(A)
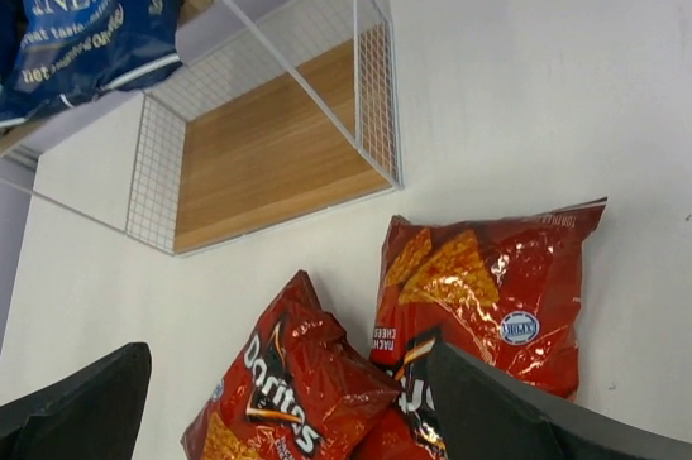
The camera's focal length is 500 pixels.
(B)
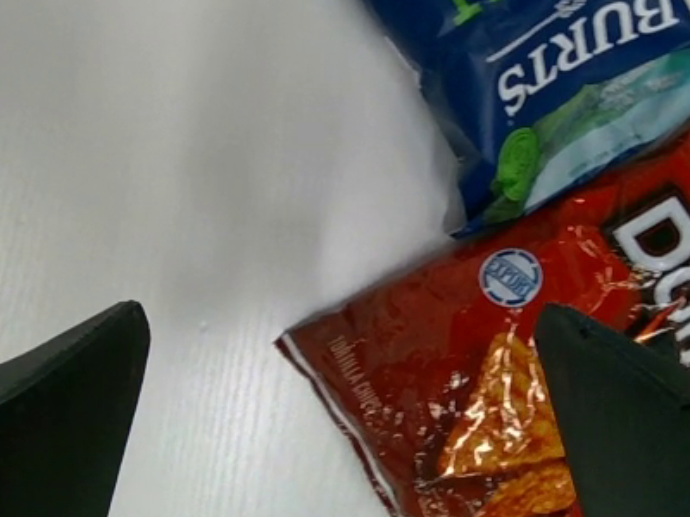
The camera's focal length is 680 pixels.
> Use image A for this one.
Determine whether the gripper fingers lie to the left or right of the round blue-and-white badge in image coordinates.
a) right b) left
b
